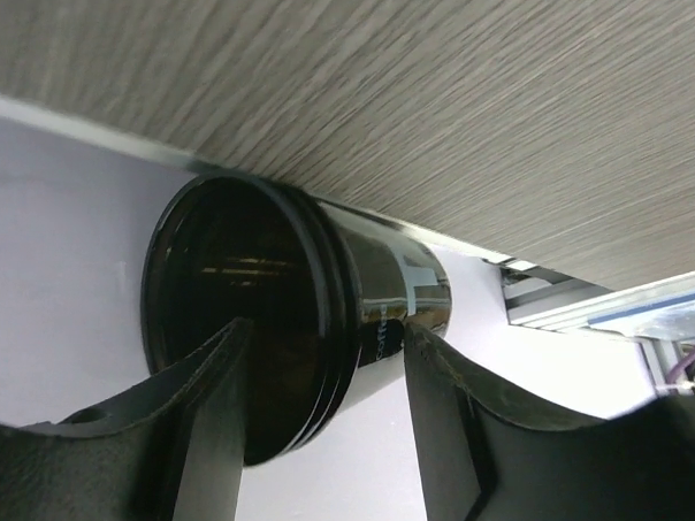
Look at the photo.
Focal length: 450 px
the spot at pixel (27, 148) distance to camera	6.1 in
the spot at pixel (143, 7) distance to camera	2.9 in
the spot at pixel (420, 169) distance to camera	5.2 in
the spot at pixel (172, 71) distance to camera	3.4 in
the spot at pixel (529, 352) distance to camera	13.8 in
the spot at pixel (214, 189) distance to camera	5.6 in
